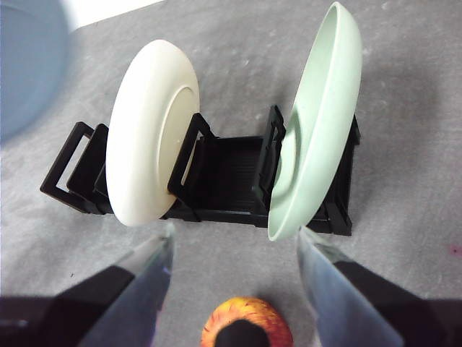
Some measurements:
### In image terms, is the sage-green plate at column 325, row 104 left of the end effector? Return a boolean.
False

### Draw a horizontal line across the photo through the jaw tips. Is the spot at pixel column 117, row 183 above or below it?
Above.

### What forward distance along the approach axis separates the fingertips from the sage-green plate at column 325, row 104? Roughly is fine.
3 inches.

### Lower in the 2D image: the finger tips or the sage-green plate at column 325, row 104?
The finger tips.

